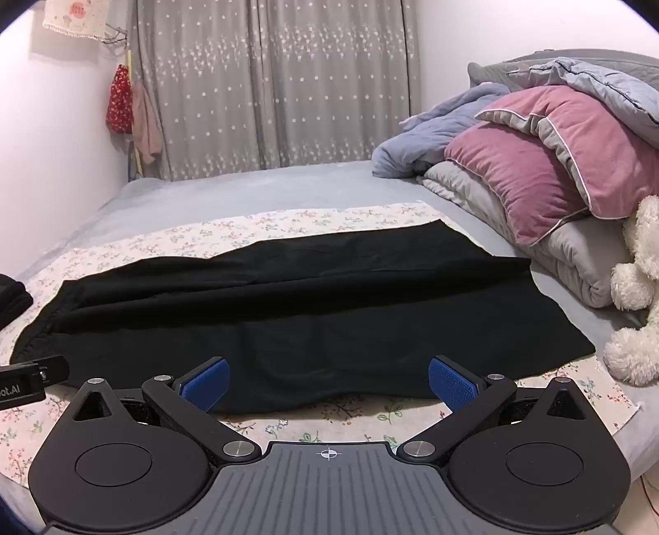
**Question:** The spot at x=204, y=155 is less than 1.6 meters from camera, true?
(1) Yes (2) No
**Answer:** (2) No

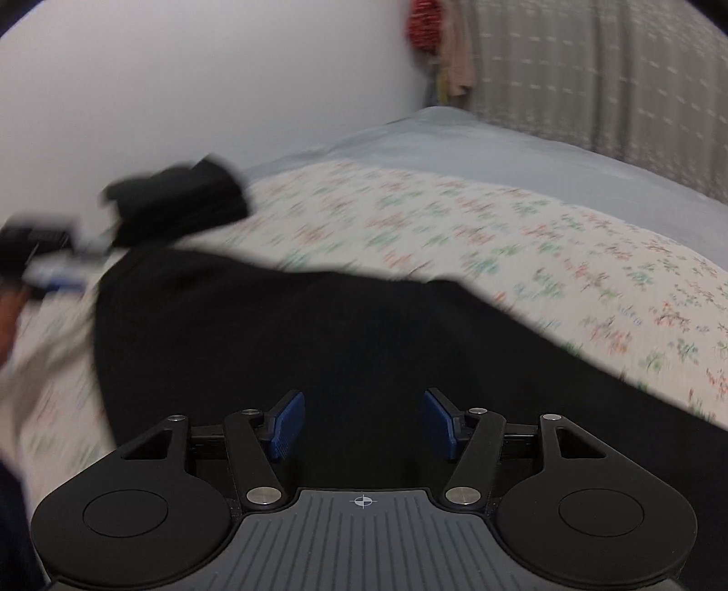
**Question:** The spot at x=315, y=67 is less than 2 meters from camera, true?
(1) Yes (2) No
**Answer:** (1) Yes

